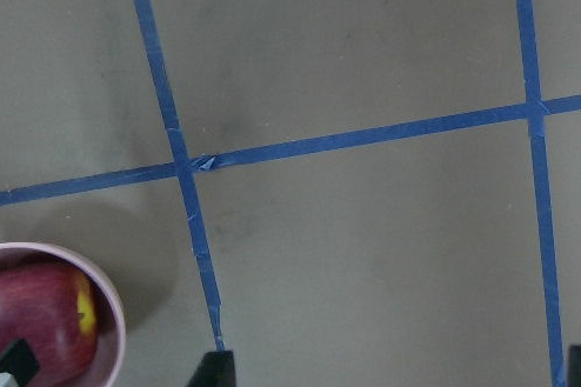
**Hey, is the apple seen at (40, 302) within 0.4 metres of your fingertips right now? Format: JSON**
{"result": true}

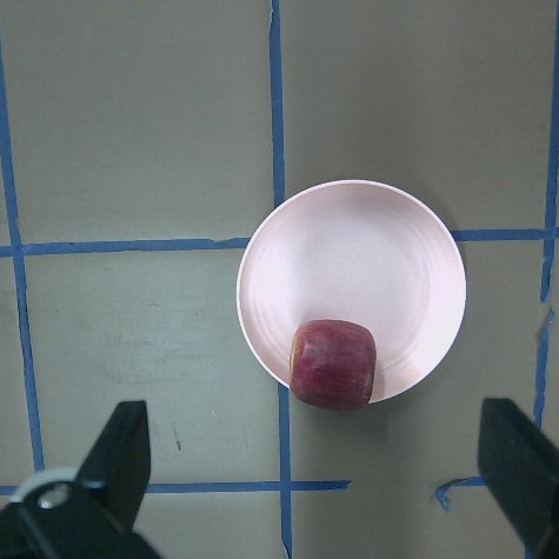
**Hey, is the plate seen at (355, 252) within 0.84 metres of your fingertips right now? Format: JSON**
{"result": true}

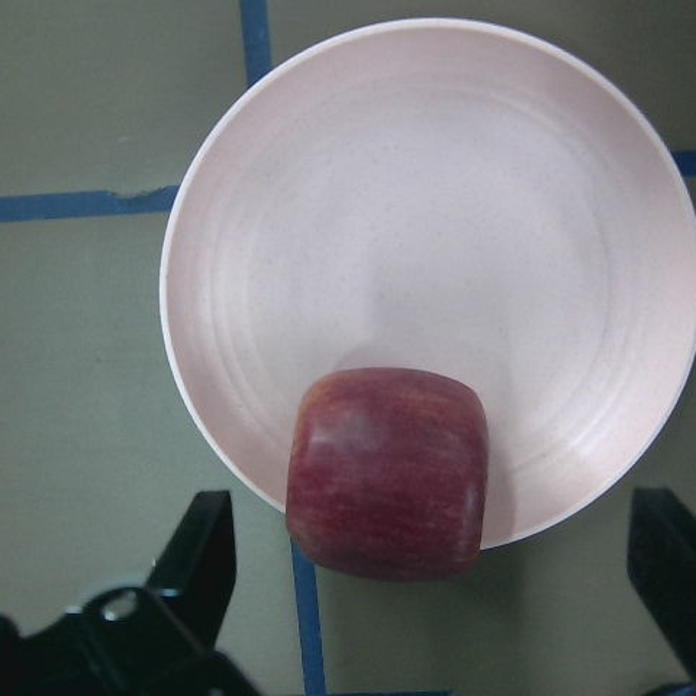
**Hey, is the plate seen at (435, 196) within 0.1 metres of your fingertips right now? Format: JSON**
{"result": false}

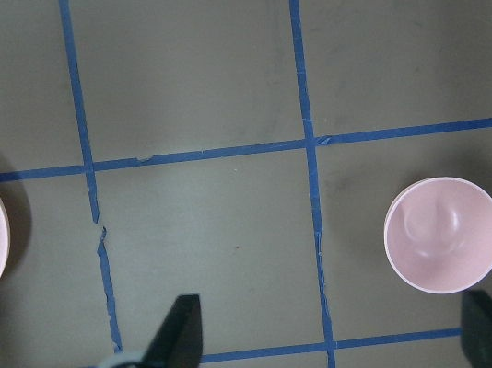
**Hey, is the bowl seen at (443, 223) within 0.6 metres of your fingertips right now? Format: JSON**
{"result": true}

